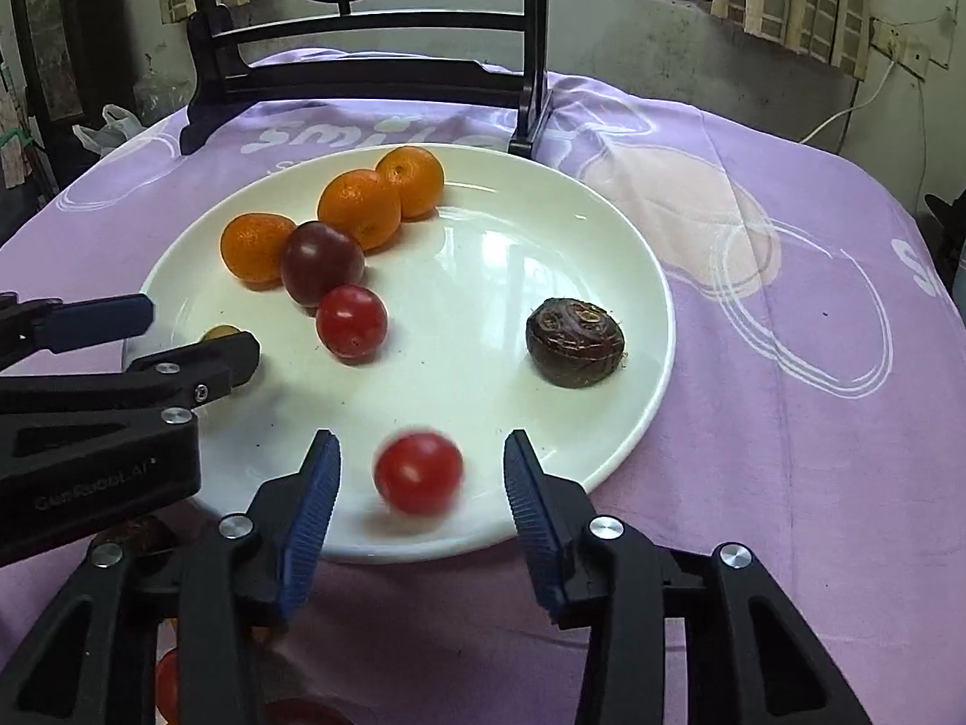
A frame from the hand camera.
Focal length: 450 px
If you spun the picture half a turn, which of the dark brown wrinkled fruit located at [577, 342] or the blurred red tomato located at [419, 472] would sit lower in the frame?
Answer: the dark brown wrinkled fruit
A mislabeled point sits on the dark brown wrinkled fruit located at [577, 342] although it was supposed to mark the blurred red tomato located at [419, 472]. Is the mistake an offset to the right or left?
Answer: right
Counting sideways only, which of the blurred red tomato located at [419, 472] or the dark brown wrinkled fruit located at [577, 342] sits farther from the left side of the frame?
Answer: the dark brown wrinkled fruit
